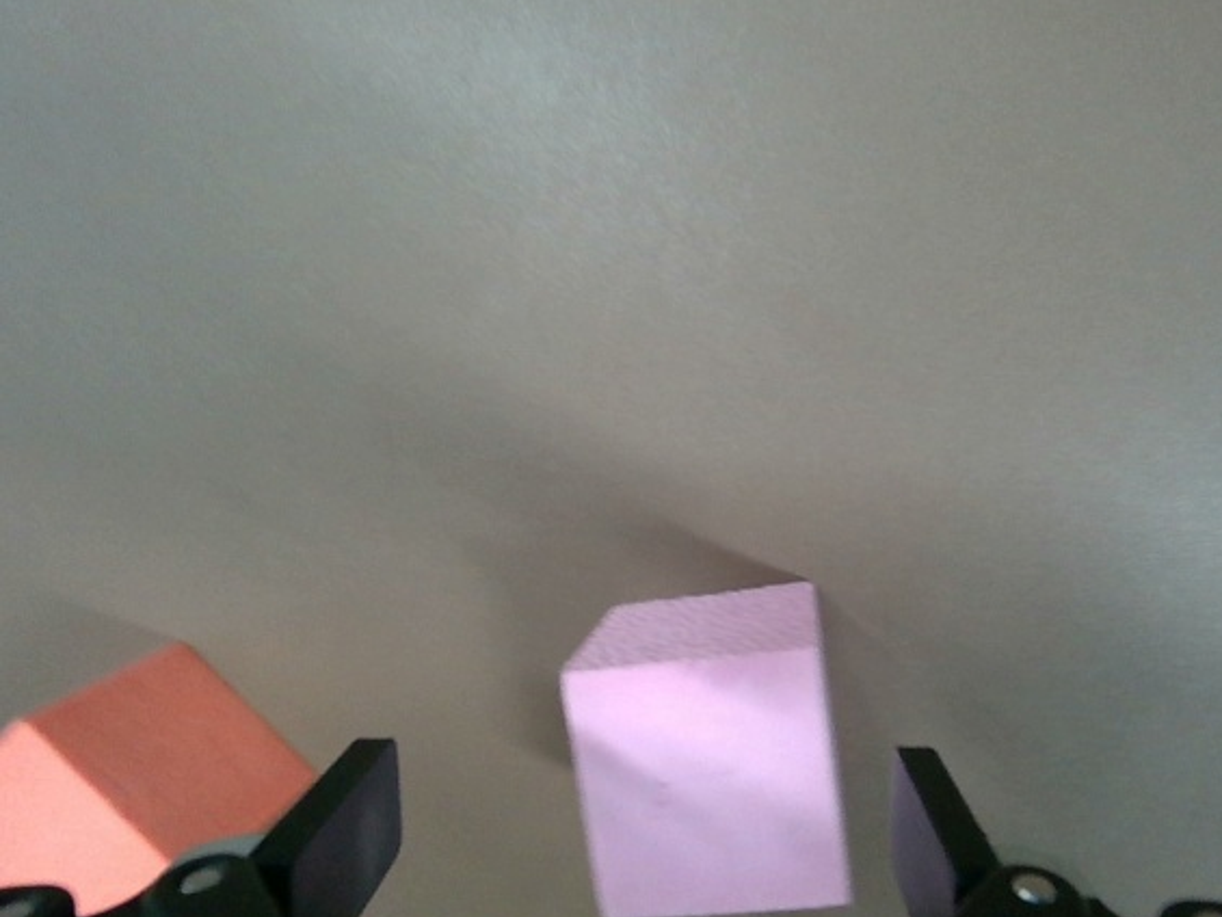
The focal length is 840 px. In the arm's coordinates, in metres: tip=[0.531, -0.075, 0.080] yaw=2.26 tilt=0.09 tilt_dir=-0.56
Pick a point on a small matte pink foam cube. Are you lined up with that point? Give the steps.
Small matte pink foam cube: at (695, 699)
Spot straight below the gripper: (664, 729)
Error right in the image ~ 0.006 m
Error up in the image ~ 0.008 m
Image right, in the arm's axes = (cos(yaw), sin(yaw)) = (cos(2.26), sin(2.26)) = (-0.636, 0.772)
Image up, in the arm's axes = (-sin(yaw), cos(yaw)) = (-0.772, -0.636)
Move = error right * image right + error up * image up = 0.006 * (-0.636, 0.772) + 0.008 * (-0.772, -0.636) = (-0.010, 0.000) m
Target = tip + move = (0.531, -0.075) + (-0.010, 0.000) = (0.521, -0.075) m
Length of the move = sqrt((-0.010)**2 + 0.000**2) = 0.010 m
Lined up (within 0.02 m)? 0.010 < 0.02, so yes
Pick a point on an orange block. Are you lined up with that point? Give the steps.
Orange block: at (145, 766)
Spot straight below the gripper: (664, 729)
Error right in the image ~ -0.148 m
Error up in the image ~ -0.024 m
Image right, in the arm's axes = (cos(yaw), sin(yaw)) = (cos(2.26), sin(2.26)) = (-0.636, 0.772)
Image up, in the arm's axes = (-sin(yaw), cos(yaw)) = (-0.772, -0.636)
Move = error right * image right + error up * image up = -0.148 * (-0.636, 0.772) + (-0.024) * (-0.772, -0.636) = (0.113, -0.099) m
Target = tip + move = (0.531, -0.075) + (0.113, -0.099) = (0.644, -0.174) m
Length of the move = sqrt(0.113**2 + (-0.099)**2) = 0.150 m
Lined up (within 0.02 m)? 0.150 >= 0.02, so no
